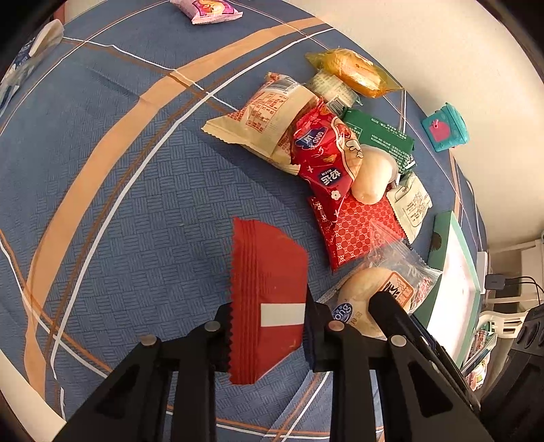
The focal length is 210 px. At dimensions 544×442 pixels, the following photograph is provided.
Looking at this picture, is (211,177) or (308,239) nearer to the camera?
(211,177)

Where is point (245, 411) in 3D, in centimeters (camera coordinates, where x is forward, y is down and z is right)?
(11.4, 13.4, -1.9)

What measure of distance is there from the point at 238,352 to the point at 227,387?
8.3 cm

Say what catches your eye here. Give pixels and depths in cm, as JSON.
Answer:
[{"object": "plain red snack packet", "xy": [269, 288], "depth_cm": 7.2}]

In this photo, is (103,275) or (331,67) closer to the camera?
(103,275)

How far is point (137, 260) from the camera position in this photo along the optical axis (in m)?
0.107

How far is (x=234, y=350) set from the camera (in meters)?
0.064

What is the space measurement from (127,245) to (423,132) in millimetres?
459

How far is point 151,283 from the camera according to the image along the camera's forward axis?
0.108 m

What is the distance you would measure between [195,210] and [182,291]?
0.051 metres

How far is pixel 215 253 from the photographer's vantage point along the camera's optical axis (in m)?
0.126

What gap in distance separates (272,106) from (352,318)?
14.0 cm

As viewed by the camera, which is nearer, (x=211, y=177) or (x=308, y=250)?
(x=211, y=177)

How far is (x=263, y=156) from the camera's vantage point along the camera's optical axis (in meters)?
0.124

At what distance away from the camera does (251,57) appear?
15.9cm

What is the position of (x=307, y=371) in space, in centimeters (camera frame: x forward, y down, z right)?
(13.6, 10.8, 2.9)

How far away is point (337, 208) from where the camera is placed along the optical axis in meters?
0.131

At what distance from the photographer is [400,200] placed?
19.0cm
